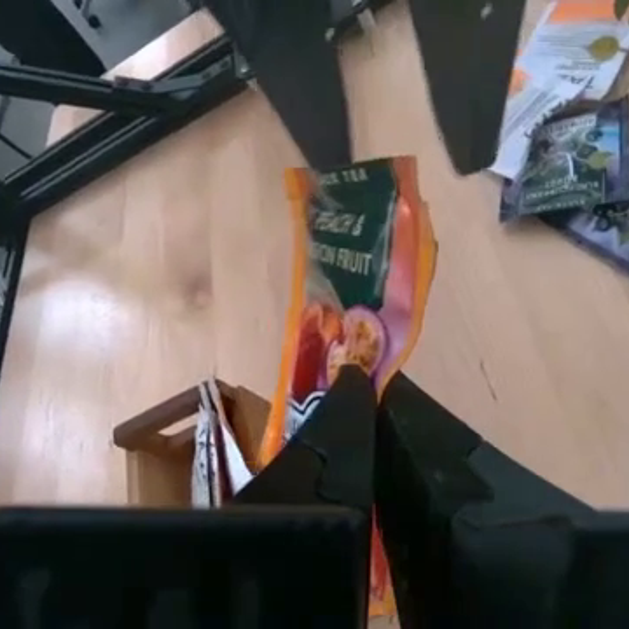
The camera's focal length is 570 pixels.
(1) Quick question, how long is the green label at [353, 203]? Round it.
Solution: Probably 1 inch.
